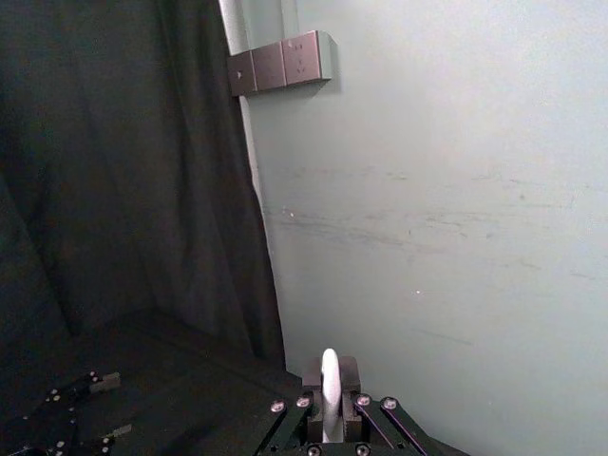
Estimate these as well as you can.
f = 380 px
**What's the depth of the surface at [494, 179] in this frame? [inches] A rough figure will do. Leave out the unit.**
24

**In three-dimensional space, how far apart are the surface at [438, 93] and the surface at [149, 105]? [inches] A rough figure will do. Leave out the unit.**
24

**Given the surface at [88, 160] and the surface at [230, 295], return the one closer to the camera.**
surface at [88, 160]

